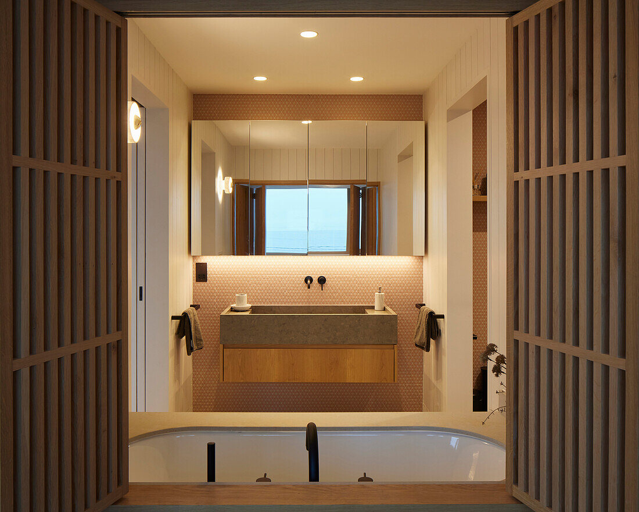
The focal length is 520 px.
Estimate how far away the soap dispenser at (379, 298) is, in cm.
402.0
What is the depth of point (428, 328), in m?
3.607
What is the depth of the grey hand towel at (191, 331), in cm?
360.0
